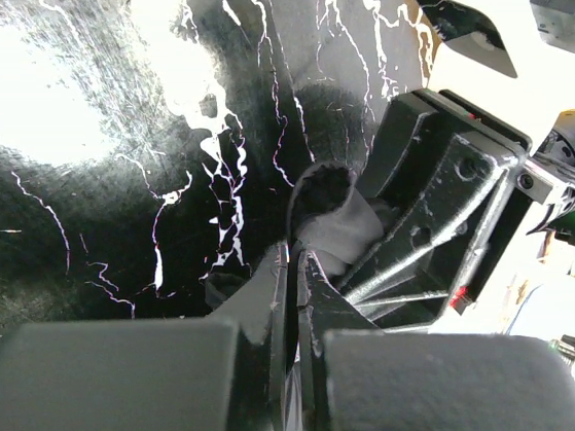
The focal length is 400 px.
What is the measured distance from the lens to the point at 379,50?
0.235m

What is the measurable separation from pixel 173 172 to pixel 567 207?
18.8 centimetres

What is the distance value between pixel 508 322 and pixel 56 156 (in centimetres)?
73.5

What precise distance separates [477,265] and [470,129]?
0.217 ft

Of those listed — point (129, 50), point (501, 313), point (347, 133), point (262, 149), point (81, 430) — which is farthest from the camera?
point (501, 313)

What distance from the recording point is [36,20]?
0.376 feet

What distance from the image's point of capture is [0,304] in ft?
0.422

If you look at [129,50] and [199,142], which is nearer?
[129,50]

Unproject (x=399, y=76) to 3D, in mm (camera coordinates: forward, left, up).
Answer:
(259, -74, 92)

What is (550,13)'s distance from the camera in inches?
4.71

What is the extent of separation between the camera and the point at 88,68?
12.8 centimetres

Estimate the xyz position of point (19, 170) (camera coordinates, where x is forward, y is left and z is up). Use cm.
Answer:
(12.2, 8.1, 1.4)

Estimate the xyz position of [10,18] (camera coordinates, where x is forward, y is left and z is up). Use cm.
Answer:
(11.1, 7.6, 5.4)

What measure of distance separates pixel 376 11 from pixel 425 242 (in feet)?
0.470

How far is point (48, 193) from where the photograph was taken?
0.130 metres

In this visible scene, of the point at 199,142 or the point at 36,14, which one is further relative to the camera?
the point at 199,142

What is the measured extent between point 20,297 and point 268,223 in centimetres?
11.0

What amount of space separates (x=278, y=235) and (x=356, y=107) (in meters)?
0.089

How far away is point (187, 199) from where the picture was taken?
16.8 centimetres

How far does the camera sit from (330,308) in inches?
3.60

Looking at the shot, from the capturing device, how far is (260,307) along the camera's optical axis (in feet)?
0.305

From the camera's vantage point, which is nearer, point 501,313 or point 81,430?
point 81,430

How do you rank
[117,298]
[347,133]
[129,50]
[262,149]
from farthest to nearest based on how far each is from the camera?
[347,133]
[262,149]
[117,298]
[129,50]
